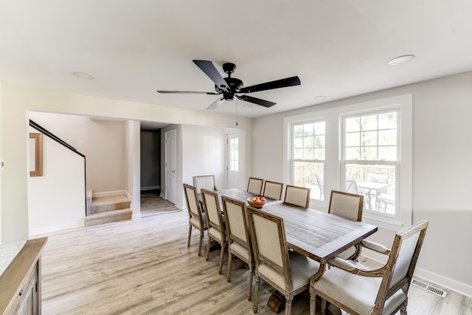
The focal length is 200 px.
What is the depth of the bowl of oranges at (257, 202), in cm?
265.2
